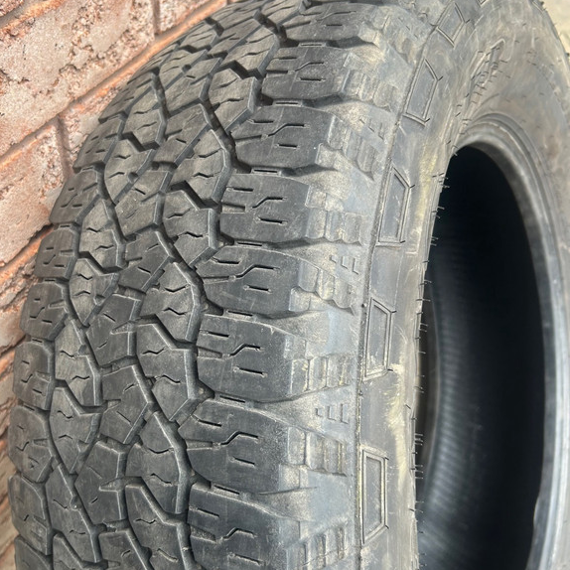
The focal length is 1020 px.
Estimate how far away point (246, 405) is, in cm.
60.8
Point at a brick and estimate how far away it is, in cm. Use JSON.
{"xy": [112, 86], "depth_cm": 83.4}
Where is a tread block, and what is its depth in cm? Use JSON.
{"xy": [264, 360], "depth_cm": 60.5}
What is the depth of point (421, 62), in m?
0.681
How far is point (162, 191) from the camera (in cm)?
68.2
